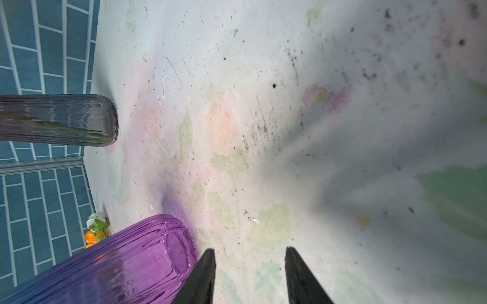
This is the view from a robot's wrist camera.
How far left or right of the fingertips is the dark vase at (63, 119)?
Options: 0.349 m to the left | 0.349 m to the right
0.349 m to the left

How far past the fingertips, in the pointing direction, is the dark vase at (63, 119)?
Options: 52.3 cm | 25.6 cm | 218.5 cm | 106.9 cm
25.6 cm

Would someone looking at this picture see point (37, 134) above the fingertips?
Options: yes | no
yes

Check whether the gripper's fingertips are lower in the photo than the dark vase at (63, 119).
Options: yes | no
yes

